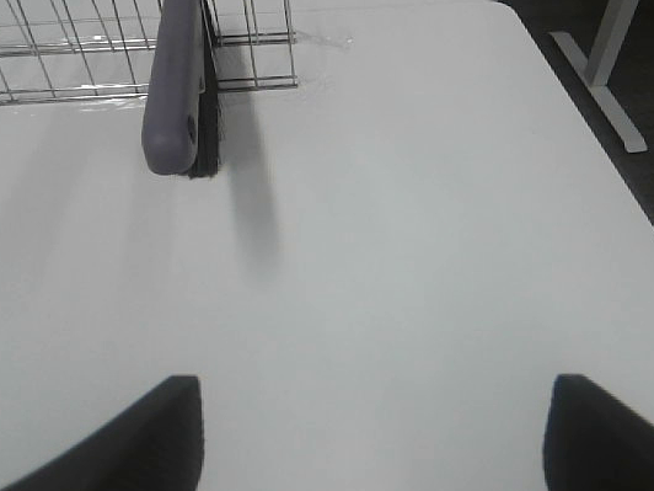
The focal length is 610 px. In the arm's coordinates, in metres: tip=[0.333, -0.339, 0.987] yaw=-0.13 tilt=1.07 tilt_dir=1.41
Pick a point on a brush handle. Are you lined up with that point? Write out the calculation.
Brush handle: at (171, 133)
Spot straight below the gripper: below the picture
Error right in the picture: about -0.100 m
Error up in the picture: about 0.215 m
Picture right, in the arm's axes = (cos(yaw), sin(yaw)) = (cos(-0.13), sin(-0.13)) = (0.992, -0.130)
Picture up, in the arm's axes = (-sin(yaw), cos(yaw)) = (0.130, 0.992)
Move = error right * picture right + error up * picture up = -0.100 * (0.992, -0.130) + 0.215 * (0.130, 0.992) = (-0.071, 0.226) m
Target = tip + move = (0.333, -0.339) + (-0.071, 0.226) = (0.262, -0.113) m
Length of the move = sqrt((-0.071)^2 + 0.226^2) = 0.237 m
Lined up (within 0.02 m)? 0.237 >= 0.02, so no
